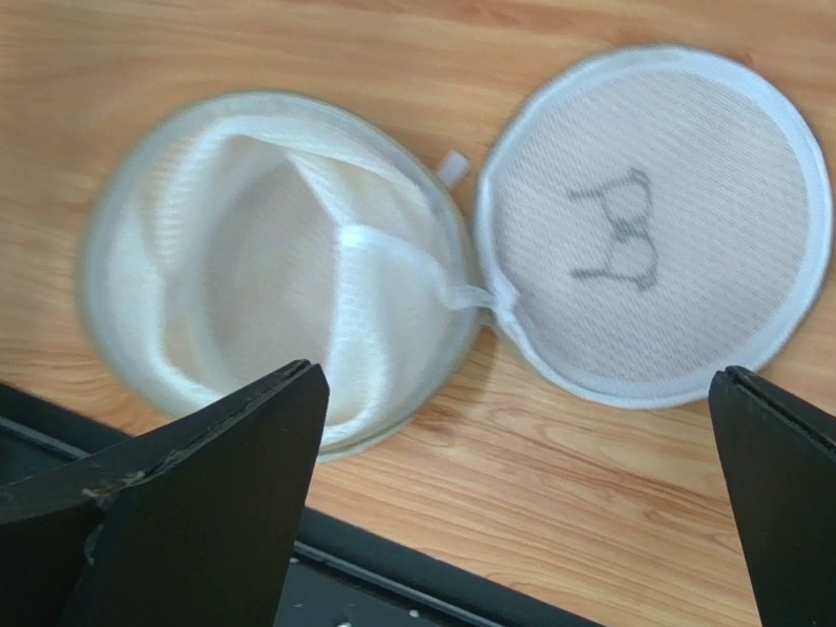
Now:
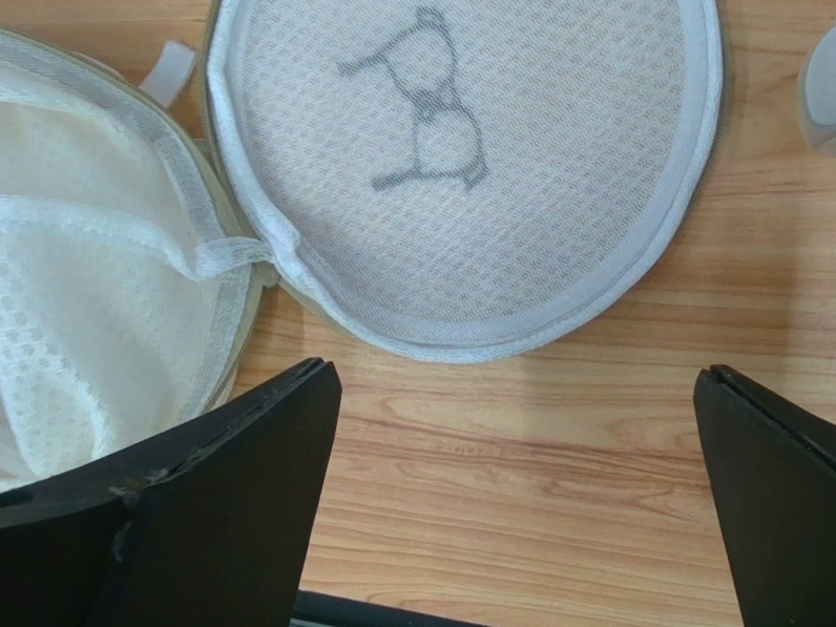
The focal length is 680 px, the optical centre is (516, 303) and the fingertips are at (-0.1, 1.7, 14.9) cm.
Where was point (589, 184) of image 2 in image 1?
[724, 305]
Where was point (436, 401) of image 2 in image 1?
[580, 433]
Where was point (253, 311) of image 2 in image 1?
[472, 340]
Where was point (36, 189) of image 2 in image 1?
[382, 227]
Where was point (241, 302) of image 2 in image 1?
[464, 332]
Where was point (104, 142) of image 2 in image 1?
[411, 206]
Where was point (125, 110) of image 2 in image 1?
[426, 189]
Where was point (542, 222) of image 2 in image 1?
[686, 324]
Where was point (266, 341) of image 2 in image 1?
[465, 366]
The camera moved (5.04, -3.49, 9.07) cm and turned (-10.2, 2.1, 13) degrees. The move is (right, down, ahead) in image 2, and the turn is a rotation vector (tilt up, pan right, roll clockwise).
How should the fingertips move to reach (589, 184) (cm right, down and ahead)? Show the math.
Match in image 1: (724, 305)
Lens distortion: small
With the camera's turn undone = (724, 305) rotated by (10.2, -2.1, -13) degrees = (683, 139)
Parallax in x = 683 − 589 = 94 px
Pixels from centre = 683 − 516 = 167 px
Depth = (focal length × move right − pixels from centre × move ahead) ÷ parallax = (680 × 5.04 − 167 × 9.07) ÷ 94 = (3427.2 − 1514.69) ÷ 94 = 1912.51 ÷ 94 = 20.3 cm
Right of the camera = (x − centre x) × depth ÷ focal length = (589 − 516) × 20.3 ÷ 680 = 2.2 cm
Down from the camera = (y − centre y) × depth ÷ focal length = (184 − 303) × 20.3 ÷ 680 = -3.6 cm
Offset = (right, down, depth) − fingertips = (2.2, -3.6, 20.3) − (-0.1, 1.7, 14.9) = (2.3, -5.3, 5.4) cm
Between the fingers? no
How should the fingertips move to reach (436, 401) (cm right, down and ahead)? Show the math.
Match in image 1: (580, 433)
Lens distortion: small
With the camera's turn undone = (580, 433) rotated by (10.2, -2.1, -13) degrees = (568, 297)
Parallax in x = 568 − 436 = 132 px
Pixels from centre = 568 − 516 = 52 px
Depth = (focal length × move right − pixels from centre × move ahead) ÷ parallax = (680 × 5.04 − 52 × 9.07) ÷ 132 = (3427.2 − 471.64) ÷ 132 = 2955.56 ÷ 132 = 22.4 cm
Right of the camera = (x − centre x) × depth ÷ focal length = (436 − 516) × 22.4 ÷ 680 = -2.6 cm
Down from the camera = (y − centre y) × depth ÷ focal length = (401 − 303) × 22.4 ÷ 680 = 3.2 cm
Offset = (right, down, depth) − fingertips = (-2.6, 3.2, 22.4) − (-0.1, 1.7, 14.9) = (-2.5, 1.5, 7.5) cm
Between the fingers? no
